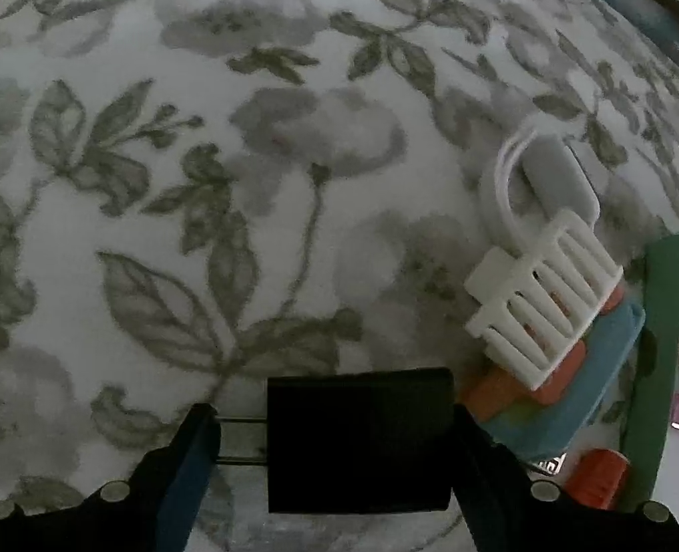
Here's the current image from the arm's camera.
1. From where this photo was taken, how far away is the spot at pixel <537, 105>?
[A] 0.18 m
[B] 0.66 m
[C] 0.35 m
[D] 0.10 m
A
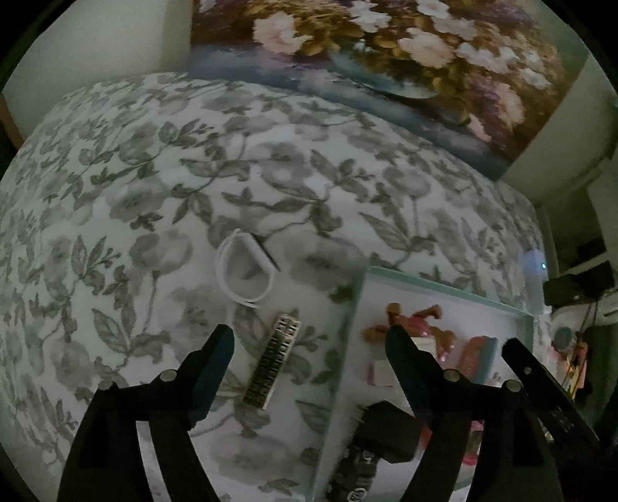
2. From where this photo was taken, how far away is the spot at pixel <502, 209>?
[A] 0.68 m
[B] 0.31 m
B
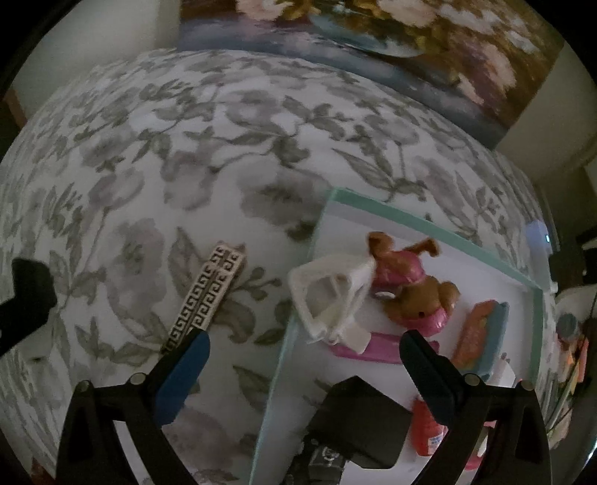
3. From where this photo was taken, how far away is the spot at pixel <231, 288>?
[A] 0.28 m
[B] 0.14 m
B
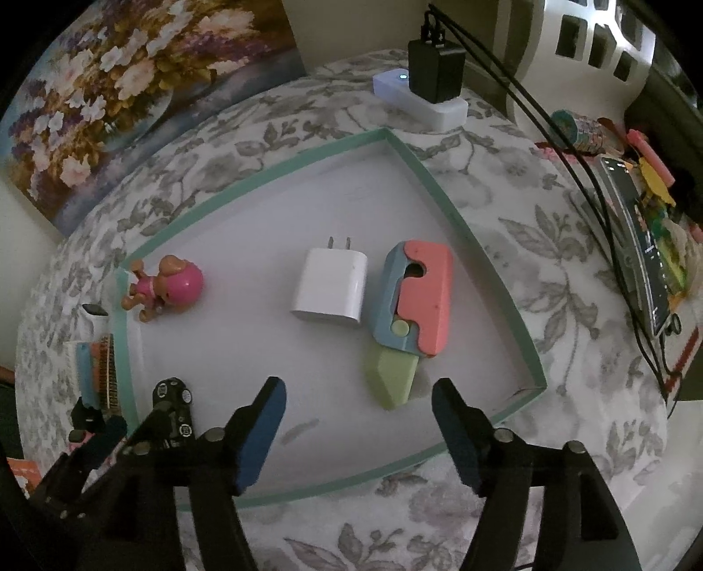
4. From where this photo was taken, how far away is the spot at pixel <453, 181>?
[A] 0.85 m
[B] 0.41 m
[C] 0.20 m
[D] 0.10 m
C
